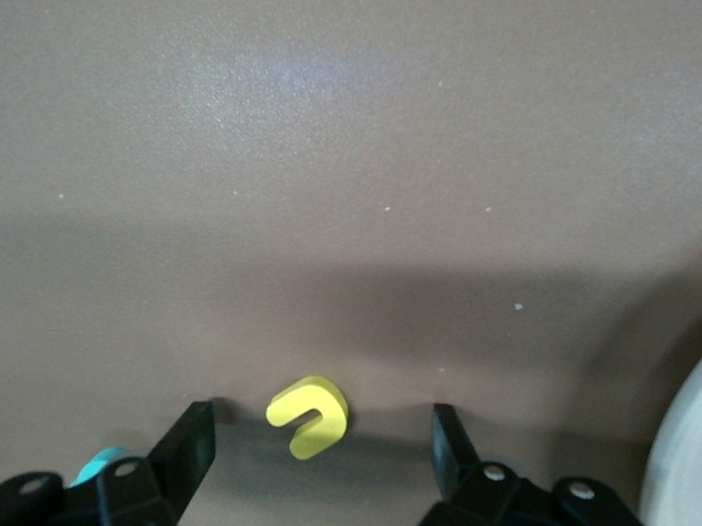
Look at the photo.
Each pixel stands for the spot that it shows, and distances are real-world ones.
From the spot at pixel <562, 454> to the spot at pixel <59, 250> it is 7.5 in.
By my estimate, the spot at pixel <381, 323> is 5.7 in from the camera.
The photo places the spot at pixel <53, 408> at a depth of 6.3 in.
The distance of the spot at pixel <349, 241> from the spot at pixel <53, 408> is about 5.2 in.
